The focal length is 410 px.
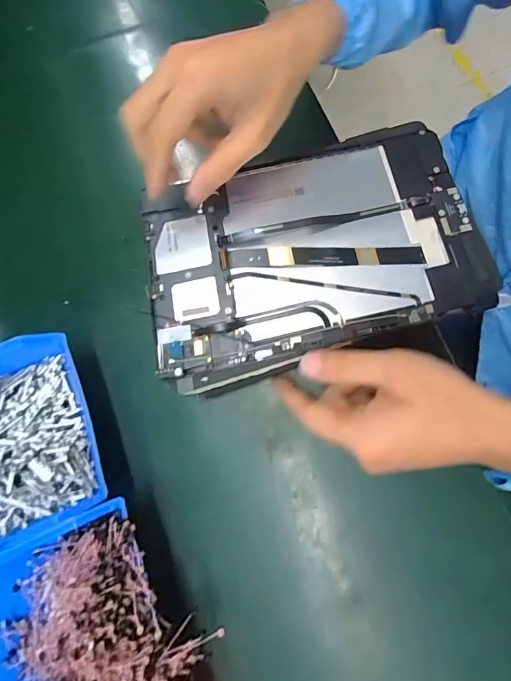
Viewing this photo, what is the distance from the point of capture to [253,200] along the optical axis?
30.1cm

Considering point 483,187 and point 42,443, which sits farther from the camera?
point 483,187

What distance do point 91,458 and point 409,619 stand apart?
24.4 cm

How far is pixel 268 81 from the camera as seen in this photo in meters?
0.235

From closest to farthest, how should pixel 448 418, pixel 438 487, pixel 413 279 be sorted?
1. pixel 448 418
2. pixel 413 279
3. pixel 438 487

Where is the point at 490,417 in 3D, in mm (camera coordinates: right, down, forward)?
(141, 40, 237)

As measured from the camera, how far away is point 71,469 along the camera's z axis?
331 mm

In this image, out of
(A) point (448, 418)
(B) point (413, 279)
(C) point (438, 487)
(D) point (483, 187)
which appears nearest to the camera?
(A) point (448, 418)

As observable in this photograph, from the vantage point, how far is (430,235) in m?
0.275

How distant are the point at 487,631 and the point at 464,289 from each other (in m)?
0.228

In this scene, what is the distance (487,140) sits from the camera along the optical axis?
1.260ft

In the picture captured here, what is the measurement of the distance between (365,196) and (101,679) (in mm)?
339

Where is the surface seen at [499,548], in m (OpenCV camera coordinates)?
(0.176, 0.138, 0.304)

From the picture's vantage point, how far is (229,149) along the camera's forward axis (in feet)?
0.839

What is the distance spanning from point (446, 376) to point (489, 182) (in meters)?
0.260

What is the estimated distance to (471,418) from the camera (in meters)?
0.238

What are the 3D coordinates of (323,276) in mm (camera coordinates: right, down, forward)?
(52, -51, 286)

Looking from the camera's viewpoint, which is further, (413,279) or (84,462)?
(84,462)

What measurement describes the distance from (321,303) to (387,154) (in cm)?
13.4

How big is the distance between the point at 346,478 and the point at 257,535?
0.251 ft

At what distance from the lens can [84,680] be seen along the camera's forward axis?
0.296 meters

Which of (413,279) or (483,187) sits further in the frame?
(483,187)

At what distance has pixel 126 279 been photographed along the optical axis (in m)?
0.370
